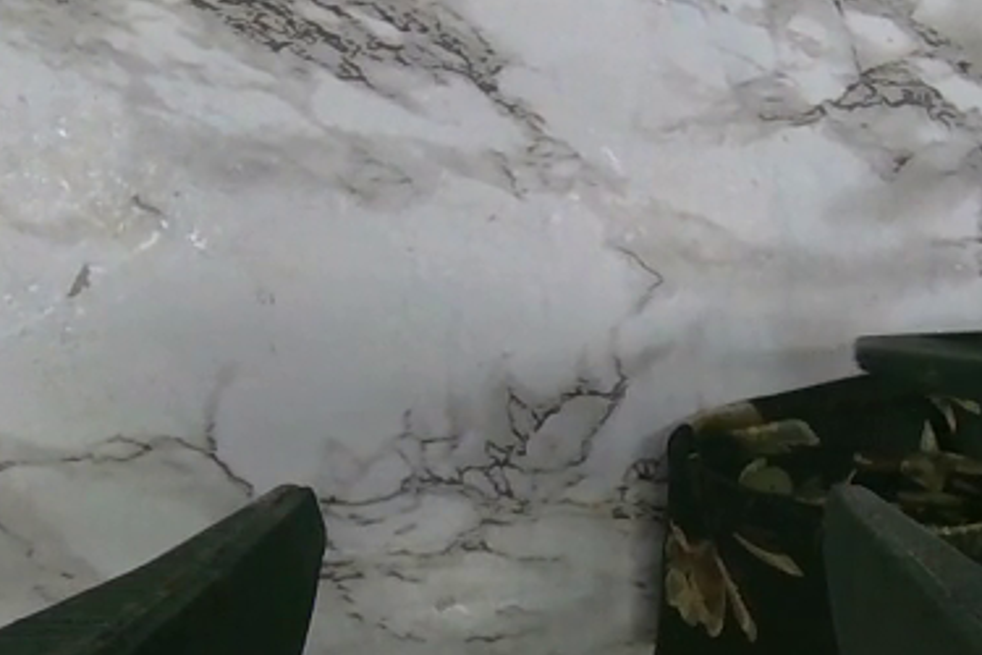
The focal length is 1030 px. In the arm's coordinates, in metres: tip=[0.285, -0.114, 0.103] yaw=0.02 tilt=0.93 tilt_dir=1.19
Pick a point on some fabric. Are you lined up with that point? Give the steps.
Fabric: pixel (758, 582)
Going straight down, the gripper lands at: (401, 449)
Offset right in the picture ~ 0.063 m
Offset up in the picture ~ -0.027 m
Picture right, in the arm's axes = (cos(yaw), sin(yaw)) = (cos(0.02), sin(0.02)) = (1.000, 0.020)
Picture up, in the arm's axes = (-sin(yaw), cos(yaw)) = (-0.020, 1.000)
Move = offset right * picture right + offset up * picture up = 0.063 * (1.000, 0.020) + (-0.027) * (-0.020, 1.000) = (0.064, -0.026) m
New position = tip + move = (0.285, -0.114) + (0.064, -0.026) = (0.349, -0.140) m
Length of the move = sqrt(0.064**2 + (-0.026)**2) = 0.069 m
Lined up (within 0.02 m)? 0.069 >= 0.02, so no
